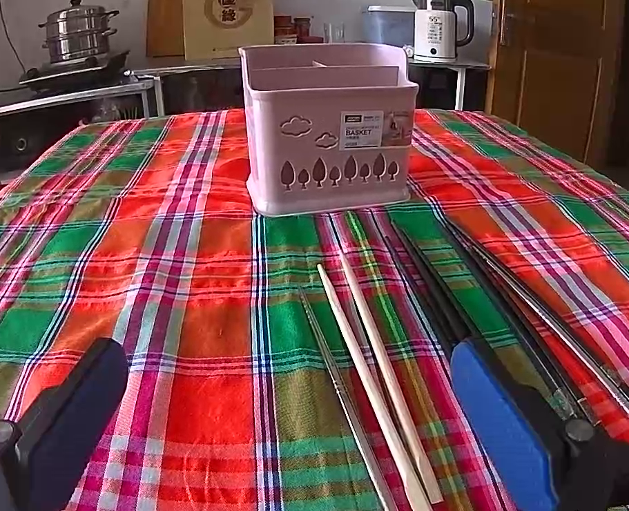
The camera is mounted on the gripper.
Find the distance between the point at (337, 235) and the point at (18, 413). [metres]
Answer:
0.260
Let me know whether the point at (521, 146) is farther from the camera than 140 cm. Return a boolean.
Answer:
false
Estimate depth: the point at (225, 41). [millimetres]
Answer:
1289
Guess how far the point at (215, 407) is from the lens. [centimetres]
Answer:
19.7
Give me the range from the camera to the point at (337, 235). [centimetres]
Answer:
33.8
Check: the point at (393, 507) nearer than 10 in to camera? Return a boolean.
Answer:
true
